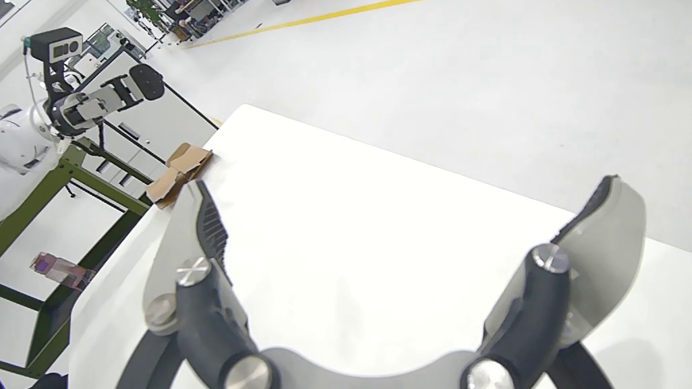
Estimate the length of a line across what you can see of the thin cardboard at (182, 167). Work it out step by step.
Actual size ≈ 14.2 cm
Edges: (153, 201), (200, 147)
Size in pixels = √((200 − 153)² + (201 − 147)²) = 72 px
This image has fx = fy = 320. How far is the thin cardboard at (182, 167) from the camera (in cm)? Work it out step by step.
Depth = focal length × actual size ÷ size in pixels = 320 × 14.2 ÷ 72 = 63.1 cm
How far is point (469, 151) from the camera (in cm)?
114.6
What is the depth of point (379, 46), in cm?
197.9
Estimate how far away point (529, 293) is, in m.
0.068
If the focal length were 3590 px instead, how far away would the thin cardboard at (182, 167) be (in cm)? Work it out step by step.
Depth = focal length × actual size ÷ size in pixels = 3590 × 14.2 ÷ 72 = 708.0 cm
